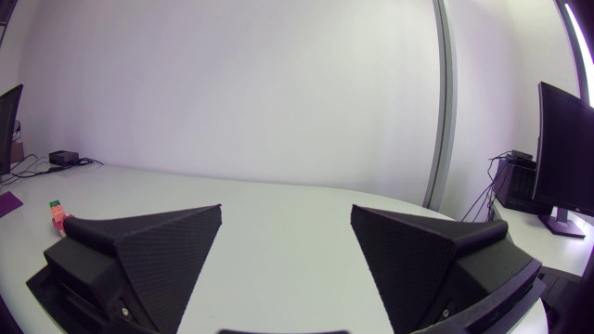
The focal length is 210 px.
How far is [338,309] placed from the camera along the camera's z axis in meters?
0.235

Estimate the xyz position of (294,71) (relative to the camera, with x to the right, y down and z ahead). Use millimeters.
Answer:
(20, -307, 728)

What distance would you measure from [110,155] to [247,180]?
711 mm

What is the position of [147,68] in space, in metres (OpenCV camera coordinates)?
(-0.603, -0.374, 0.692)

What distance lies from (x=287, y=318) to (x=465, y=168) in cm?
115.4

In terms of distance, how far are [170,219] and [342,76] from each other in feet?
2.568

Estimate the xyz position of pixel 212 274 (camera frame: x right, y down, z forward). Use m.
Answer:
(-0.125, 0.191, 0.288)

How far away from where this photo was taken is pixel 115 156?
757 millimetres

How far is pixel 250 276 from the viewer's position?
0.974 ft

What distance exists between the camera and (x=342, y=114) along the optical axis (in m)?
0.766

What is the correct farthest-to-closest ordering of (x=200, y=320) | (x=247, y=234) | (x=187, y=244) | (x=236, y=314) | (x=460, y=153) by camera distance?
1. (x=460, y=153)
2. (x=247, y=234)
3. (x=236, y=314)
4. (x=200, y=320)
5. (x=187, y=244)

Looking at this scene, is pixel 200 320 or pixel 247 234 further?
pixel 247 234

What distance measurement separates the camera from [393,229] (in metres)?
0.073

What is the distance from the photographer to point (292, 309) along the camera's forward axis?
0.772 ft

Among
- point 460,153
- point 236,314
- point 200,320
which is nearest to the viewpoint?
point 200,320

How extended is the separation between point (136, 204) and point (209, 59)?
567mm

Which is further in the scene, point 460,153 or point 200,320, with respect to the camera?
point 460,153

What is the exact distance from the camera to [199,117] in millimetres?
746

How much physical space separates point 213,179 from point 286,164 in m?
0.281

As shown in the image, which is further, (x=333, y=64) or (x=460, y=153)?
(x=460, y=153)

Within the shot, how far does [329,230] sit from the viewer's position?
0.468 meters

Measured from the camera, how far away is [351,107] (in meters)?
0.761

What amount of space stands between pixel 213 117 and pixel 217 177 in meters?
0.234
